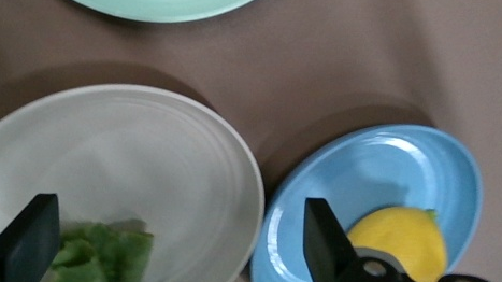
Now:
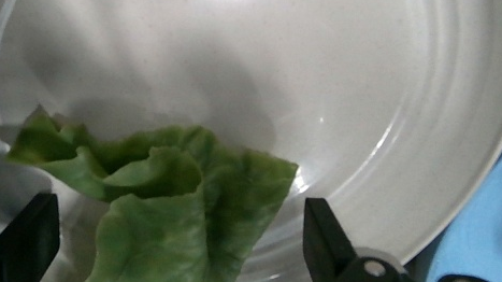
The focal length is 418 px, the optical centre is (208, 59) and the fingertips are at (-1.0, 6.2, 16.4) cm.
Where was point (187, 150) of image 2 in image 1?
[89, 239]
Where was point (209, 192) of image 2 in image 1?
[108, 257]
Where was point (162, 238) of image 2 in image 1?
out of view
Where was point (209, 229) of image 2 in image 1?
[110, 277]
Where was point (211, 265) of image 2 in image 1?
out of view
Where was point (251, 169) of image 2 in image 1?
[128, 242]
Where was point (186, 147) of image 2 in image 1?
[90, 237]
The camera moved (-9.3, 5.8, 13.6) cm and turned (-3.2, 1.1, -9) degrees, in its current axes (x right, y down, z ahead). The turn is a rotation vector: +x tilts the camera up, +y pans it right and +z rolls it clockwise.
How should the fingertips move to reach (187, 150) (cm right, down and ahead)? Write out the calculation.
In image 1: (89, 239)
Lens distortion: small
With the camera's turn undone = (89, 239) rotated by (3.2, -1.1, 9) degrees = (58, 192)
Shift in x = 58 - 187 = -129 px
Pixels from centre = 58 - 208 = -150 px
Depth = (focal length * move right - pixels from centre * move ahead) / shift = (418 * (-9.3) - (-150) * 13.6) / (-129) = (-3887.4 - (-2040)) / (-129) = -1847.4 / (-129) = 14.3 cm
Right of the camera = (x - centre x) * depth / focal length = (187 - 208) * 14.3 / 418 = -0.7 cm
Down from the camera = (y - centre y) * depth / focal length = (150 - 59) * 14.3 / 418 = 3.1 cm
From the fingertips = (right, down, depth) - fingertips = (-0.7, 3.1, 14.3) - (-1.0, 6.2, 16.4) = (0.3, -3.1, -2.1) cm
Would the fingertips close on that exact spot? no
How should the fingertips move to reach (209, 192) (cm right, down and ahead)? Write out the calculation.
In image 1: (108, 257)
Lens distortion: small
With the camera's turn undone = (108, 257) rotated by (3.2, -1.1, 9) degrees = (74, 212)
Shift in x = 74 - 209 = -135 px
Pixels from centre = 74 - 208 = -134 px
Depth = (focal length * move right - pixels from centre * move ahead) / shift = (418 * (-9.3) - (-134) * 13.6) / (-135) = (-3887.4 - (-1822.4)) / (-135) = -2065 / (-135) = 15.3 cm
Right of the camera = (x - centre x) * depth / focal length = (209 - 208) * 15.3 / 418 = 0.0 cm
Down from the camera = (y - centre y) * depth / focal length = (192 - 59) * 15.3 / 418 = 4.9 cm
From the fingertips = (right, down, depth) - fingertips = (0.0, 4.9, 15.3) - (-1.0, 6.2, 16.4) = (1.0, -1.3, -1.1) cm
Would the fingertips close on that exact spot? maybe
